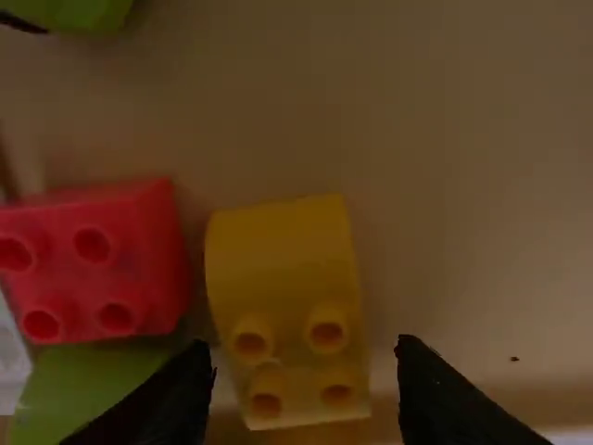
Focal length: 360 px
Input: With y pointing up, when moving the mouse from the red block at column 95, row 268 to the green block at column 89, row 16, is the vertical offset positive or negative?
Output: Positive
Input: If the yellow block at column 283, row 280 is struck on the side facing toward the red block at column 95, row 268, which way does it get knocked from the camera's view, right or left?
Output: Right
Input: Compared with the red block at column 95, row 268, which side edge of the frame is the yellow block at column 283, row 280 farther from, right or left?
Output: Left
